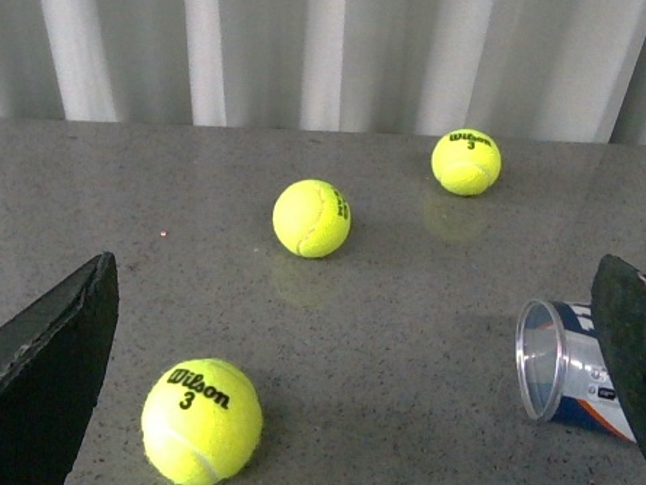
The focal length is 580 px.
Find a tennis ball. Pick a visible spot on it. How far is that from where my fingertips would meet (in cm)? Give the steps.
Where the fingertips would meet: pixel (347, 278), depth ≈ 10.2 cm
Tennis ball: pixel (202, 413), depth ≈ 31.0 cm
Forward = object depth - fingertip depth = 31.0 - 10.2 = 20.8 cm
Right of the fingertips ≈ -5.9 cm
Down from the fingertips ≈ 11.6 cm
Distance = √(forward² + right² + down²) = √(20.8² + (-5.9)² + 11.6²) = 24.5 cm
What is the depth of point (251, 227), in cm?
54.5
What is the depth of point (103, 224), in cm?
53.6
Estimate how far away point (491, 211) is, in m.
0.59
